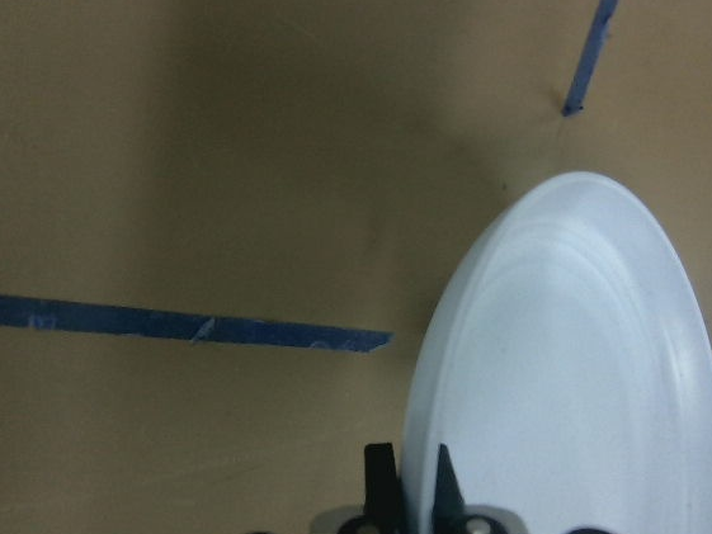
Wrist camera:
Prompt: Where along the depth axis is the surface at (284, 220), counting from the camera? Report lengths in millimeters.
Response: 215

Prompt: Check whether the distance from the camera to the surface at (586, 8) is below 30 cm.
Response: yes

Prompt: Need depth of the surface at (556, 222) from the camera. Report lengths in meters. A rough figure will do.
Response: 0.22

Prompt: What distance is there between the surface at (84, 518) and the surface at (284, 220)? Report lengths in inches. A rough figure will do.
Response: 5

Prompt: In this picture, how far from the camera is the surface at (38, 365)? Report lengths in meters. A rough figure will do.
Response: 0.19

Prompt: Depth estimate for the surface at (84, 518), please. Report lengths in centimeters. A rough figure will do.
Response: 21

